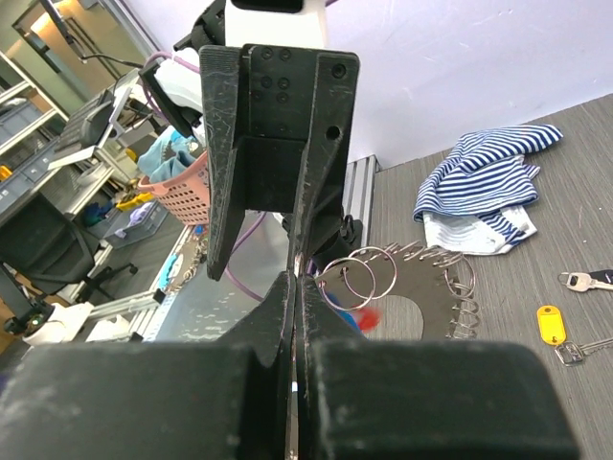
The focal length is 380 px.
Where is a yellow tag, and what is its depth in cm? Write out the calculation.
Position in the image: (550, 316)
Edges: (539, 327), (562, 323)
Size in the image = √((562 − 539)² + (327 − 323)²) = 23 px
Actual size ≈ 2.3 cm
Distance = focal length × actual size ÷ size in the image = 380 × 2.3 ÷ 23 = 38.0 cm
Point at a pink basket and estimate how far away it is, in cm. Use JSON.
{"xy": [182, 194], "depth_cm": 93.4}
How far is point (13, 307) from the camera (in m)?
0.907
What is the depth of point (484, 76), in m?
0.674
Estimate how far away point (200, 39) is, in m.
0.282
